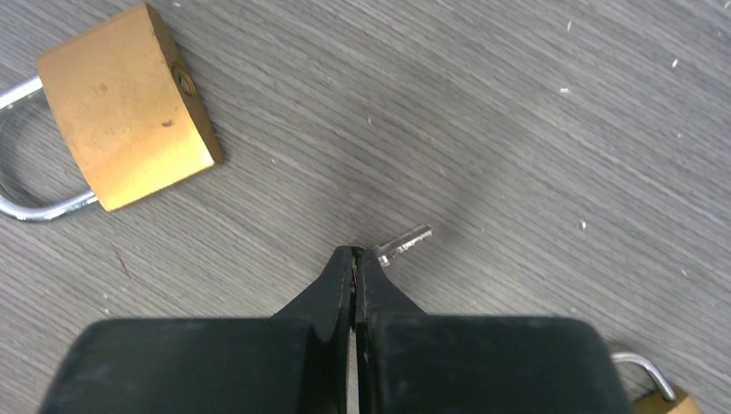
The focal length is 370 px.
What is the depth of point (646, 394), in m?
0.153
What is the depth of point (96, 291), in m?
0.164
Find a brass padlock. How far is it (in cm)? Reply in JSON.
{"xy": [128, 109], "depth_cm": 13.9}
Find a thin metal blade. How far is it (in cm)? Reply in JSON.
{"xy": [399, 245], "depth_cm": 15.5}
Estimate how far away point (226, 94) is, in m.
0.154
